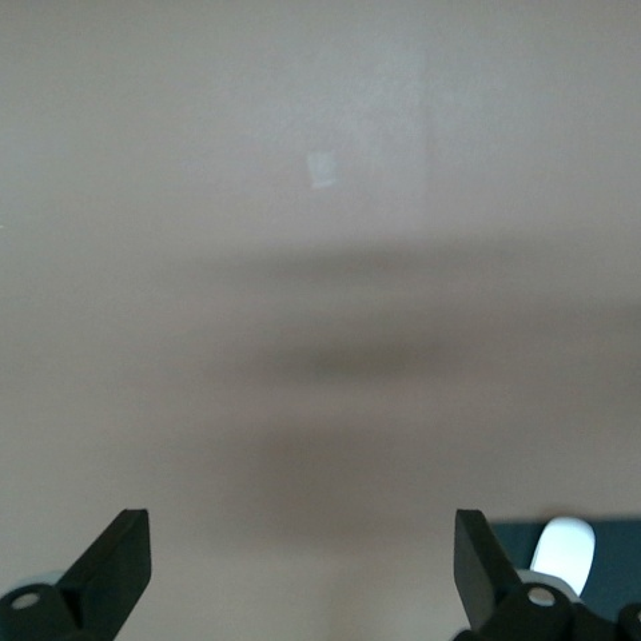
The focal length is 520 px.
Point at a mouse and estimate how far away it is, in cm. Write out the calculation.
Pixel: (562, 545)
Opposite edges: (555, 577), (580, 519)
Apparent size = sqrt((580 - 555)**2 + (577 - 519)**2) = 63 px
True size ~ 7.0 cm
Distance = focal length * true size / apparent size = 520 * 7.0 / 63 = 57.8 cm
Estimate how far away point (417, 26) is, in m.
0.429
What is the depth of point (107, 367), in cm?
54.2
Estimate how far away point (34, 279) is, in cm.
52.0
